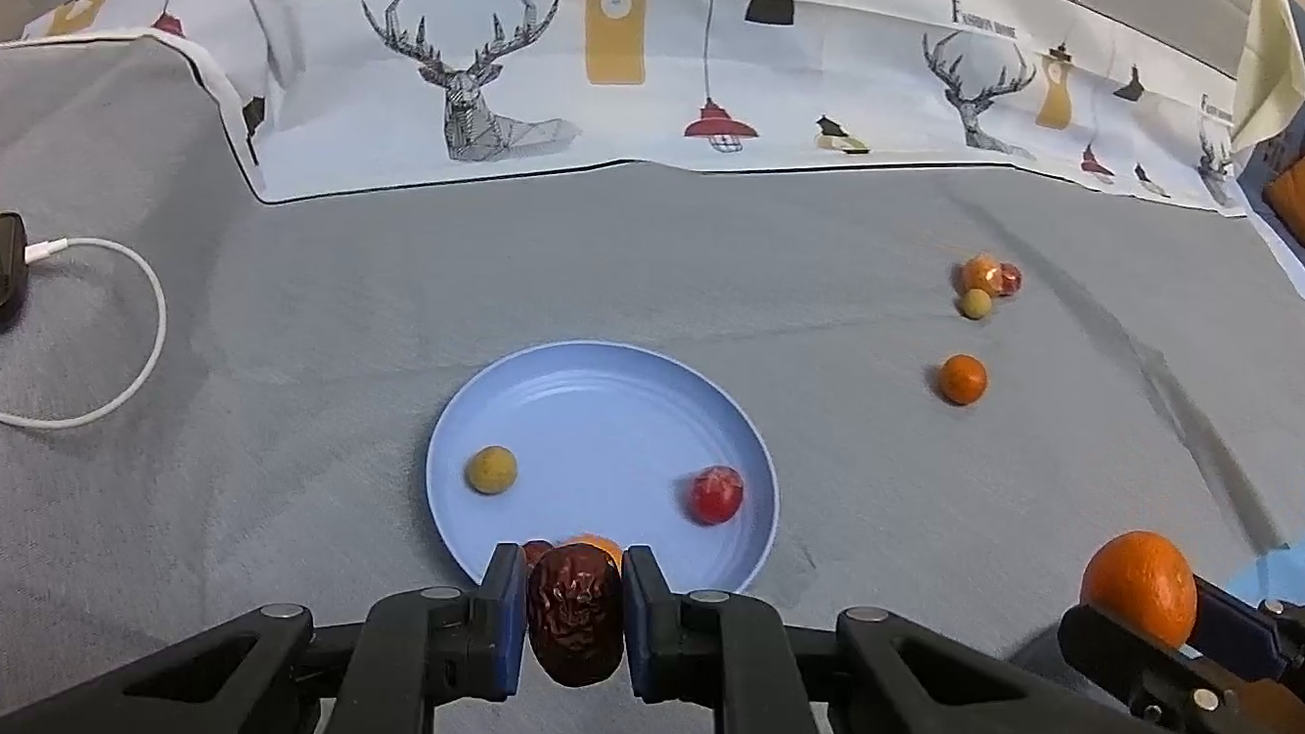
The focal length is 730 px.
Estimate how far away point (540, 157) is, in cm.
62.6
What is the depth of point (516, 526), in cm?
39.3
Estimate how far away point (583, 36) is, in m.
0.660
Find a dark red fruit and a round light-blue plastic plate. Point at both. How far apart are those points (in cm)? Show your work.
Dark red fruit: pixel (715, 490), depth ≈ 39.9 cm
Round light-blue plastic plate: pixel (611, 428), depth ≈ 44.1 cm
Offset in the image plane ≈ 6.5 cm
Depth offset = 44.1 - 39.9 = 4.2 cm
Straight-line distance = √(offset in the image plane² + depth offset²) = √(6.5² + 4.2²) = 7.7 cm
